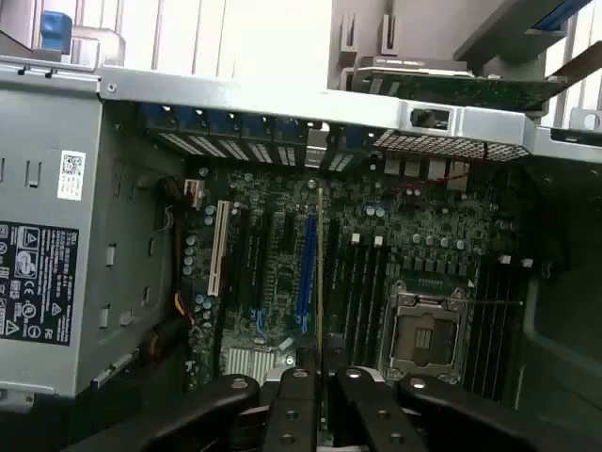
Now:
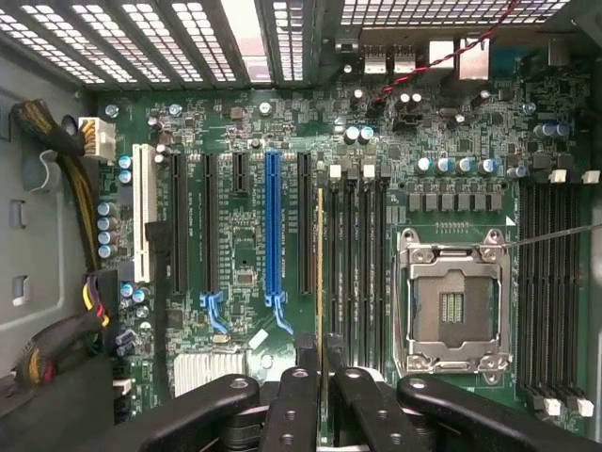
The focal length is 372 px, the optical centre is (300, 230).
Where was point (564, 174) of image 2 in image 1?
[509, 259]
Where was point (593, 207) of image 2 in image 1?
[529, 281]
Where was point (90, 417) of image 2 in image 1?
[175, 384]
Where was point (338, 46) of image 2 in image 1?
[369, 155]
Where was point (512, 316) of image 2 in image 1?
[464, 349]
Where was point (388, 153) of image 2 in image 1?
[392, 226]
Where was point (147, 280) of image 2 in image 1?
[216, 294]
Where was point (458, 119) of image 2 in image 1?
[443, 211]
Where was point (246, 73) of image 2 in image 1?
[303, 161]
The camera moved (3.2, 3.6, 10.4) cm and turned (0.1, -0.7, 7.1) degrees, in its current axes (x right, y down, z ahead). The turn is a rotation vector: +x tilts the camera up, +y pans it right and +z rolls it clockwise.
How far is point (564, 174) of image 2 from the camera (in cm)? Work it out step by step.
Match in image 1: (509, 259)
Lens distortion: small
With the camera's turn undone = (509, 259) rotated by (-0.1, 0.7, -7.1) degrees = (517, 233)
Parallax in y = 233 - 174 = 59 px
Pixels from centre = 233 - 230 = 3 px
Depth = (focal length * move down - pixels from centre * move ahead) / parallax = (372 * 3.6 - 3 * 10.4) / 59 = (1339.2 - 31.2) / 59 = 1308 / 59 = 22.2 cm
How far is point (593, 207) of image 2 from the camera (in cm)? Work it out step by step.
Match in image 1: (529, 281)
Lens distortion: small
With the camera's turn undone = (529, 281) rotated by (-0.1, 0.7, -7.1) degrees = (540, 253)
Parallax in x = 540 - 593 = -53 px
Pixels from centre = 540 - 300 = 240 px
Depth = (focal length * move right - pixels from centre * move ahead) / parallax = (372 * 3.2 - 240 * 10.4) / (-53) = (1190.4 - 2496) / (-53) = -1305.6 / (-53) = 24.6 cm
